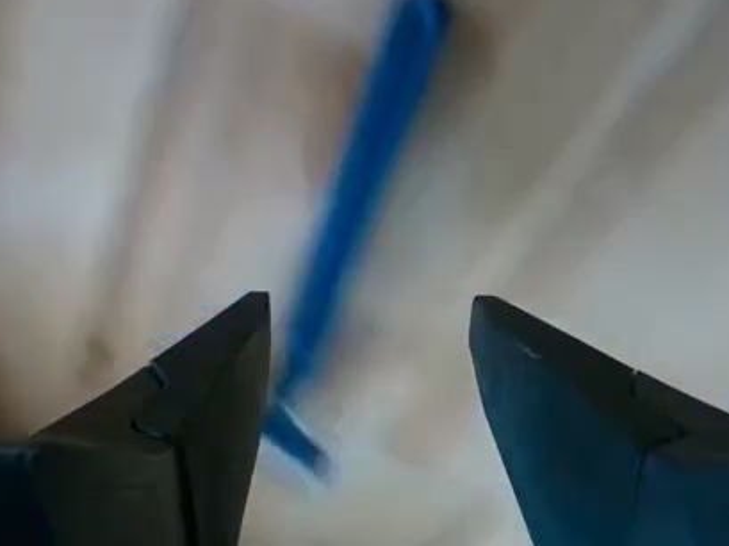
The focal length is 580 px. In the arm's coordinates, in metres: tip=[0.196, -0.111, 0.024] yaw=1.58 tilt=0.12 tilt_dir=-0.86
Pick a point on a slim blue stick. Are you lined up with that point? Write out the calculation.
Slim blue stick: at (357, 225)
Where the gripper would land: (372, 246)
Offset right in the picture ≈ -0.004 m
Offset up in the picture ≈ 0.006 m
Picture right, in the arm's axes = (cos(yaw), sin(yaw)) = (cos(1.58), sin(1.58)) = (-0.009, 1.000)
Picture up, in the arm's axes = (-sin(yaw), cos(yaw)) = (-1.000, -0.009)
Move = offset right × picture right + offset up × picture up = -0.004 × (-0.009, 1.000) + 0.006 × (-1.000, -0.009) = (-0.006, -0.004) m
New position = tip + move = (0.196, -0.111) + (-0.006, -0.004) = (0.190, -0.115) m
Length of the move = √((-0.006)² + (-0.004)²) = 0.007 m
Lined up (within 0.02 m)? 0.007 < 0.02, so yes
